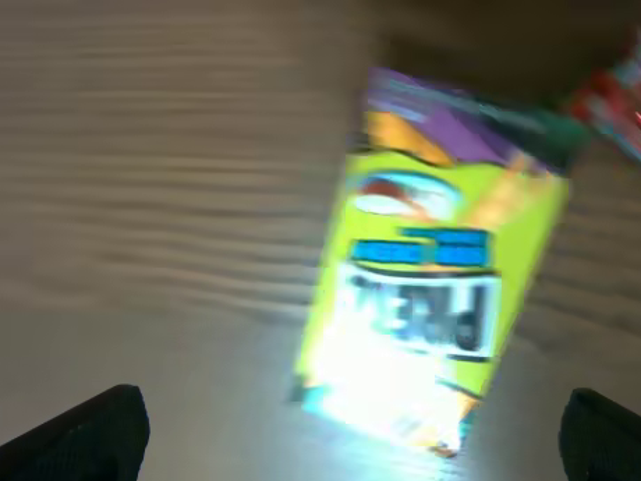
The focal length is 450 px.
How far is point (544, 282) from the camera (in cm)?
19.9
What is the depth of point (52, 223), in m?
0.24
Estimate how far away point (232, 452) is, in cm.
25.1
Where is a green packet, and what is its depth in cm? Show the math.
Position in the image: (452, 195)
Edges: (383, 437), (480, 101)
Size in the image = √((480 - 383)² + (437 - 101)²) = 350 px
Actual size ≈ 14.6 cm
Depth = focal length × actual size / size in the image = 450 × 14.6 / 350 = 18.8 cm
